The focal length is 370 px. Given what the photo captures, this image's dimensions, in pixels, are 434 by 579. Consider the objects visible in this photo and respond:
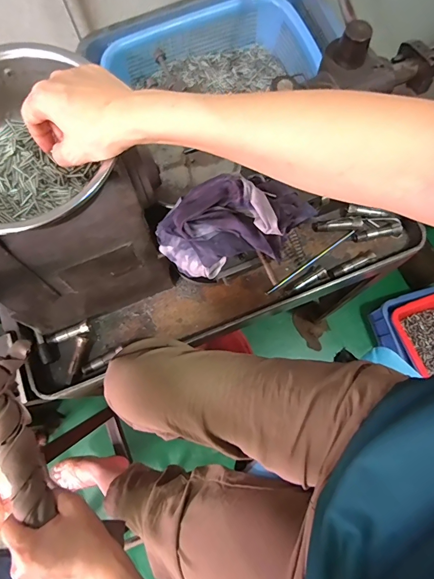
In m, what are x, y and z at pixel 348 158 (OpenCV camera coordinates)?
(0.084, -0.084, 0.239)

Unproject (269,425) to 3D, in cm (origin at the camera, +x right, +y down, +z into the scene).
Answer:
(6.2, 16.0, 43.4)

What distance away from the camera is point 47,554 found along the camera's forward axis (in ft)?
1.067

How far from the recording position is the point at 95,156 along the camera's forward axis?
0.298m

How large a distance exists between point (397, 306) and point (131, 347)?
92.0 cm

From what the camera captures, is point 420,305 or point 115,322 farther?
point 420,305

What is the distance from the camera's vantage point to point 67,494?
1.226ft

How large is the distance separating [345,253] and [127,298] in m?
0.382

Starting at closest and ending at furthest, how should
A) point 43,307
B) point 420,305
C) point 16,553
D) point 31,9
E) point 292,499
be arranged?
1. point 16,553
2. point 292,499
3. point 43,307
4. point 31,9
5. point 420,305

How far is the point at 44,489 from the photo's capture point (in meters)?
0.365

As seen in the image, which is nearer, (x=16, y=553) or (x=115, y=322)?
(x=16, y=553)

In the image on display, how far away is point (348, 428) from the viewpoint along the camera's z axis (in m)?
0.409

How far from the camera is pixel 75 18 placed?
2.255 ft

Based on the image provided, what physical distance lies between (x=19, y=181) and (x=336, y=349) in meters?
1.141

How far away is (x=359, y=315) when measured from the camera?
1.286 meters

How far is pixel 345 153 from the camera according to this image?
9.33 inches

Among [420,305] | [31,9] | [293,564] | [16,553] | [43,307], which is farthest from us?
[420,305]

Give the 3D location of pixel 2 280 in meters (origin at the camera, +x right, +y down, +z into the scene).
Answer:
(-0.250, -0.010, 0.429)

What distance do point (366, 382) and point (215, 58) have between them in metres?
0.621

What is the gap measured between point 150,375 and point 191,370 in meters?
0.057

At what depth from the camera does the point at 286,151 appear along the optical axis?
0.828ft

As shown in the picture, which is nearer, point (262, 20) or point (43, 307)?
point (43, 307)

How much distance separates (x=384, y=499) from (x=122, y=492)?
50.1 cm
